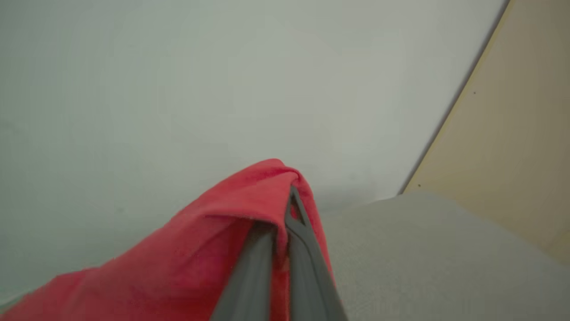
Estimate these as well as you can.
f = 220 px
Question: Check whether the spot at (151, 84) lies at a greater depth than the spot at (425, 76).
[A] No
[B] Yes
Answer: [A] No

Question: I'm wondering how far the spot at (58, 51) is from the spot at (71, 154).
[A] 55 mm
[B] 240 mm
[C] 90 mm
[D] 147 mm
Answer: [D] 147 mm

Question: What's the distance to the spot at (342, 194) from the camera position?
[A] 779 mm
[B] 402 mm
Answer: [A] 779 mm

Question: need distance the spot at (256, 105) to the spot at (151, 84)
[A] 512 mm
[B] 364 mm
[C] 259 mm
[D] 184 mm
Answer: [D] 184 mm

